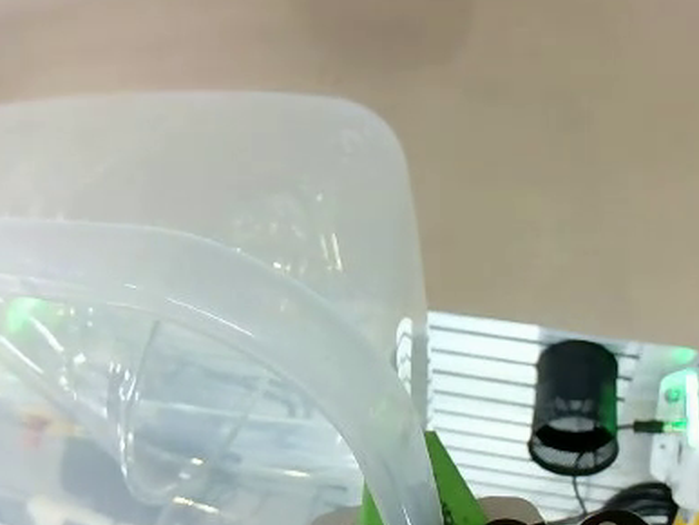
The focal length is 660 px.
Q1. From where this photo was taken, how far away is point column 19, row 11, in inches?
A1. The depth is 14.2 inches.

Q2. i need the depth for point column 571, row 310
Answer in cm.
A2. 38.5 centimetres or so.

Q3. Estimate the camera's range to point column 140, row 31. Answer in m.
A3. 0.351 metres, roughly.

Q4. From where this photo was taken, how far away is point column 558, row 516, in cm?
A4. It's about 75.1 centimetres away.

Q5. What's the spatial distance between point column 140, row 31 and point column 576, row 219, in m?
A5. They're about 0.268 metres apart.

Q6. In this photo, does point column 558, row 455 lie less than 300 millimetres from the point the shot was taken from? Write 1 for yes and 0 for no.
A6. 0

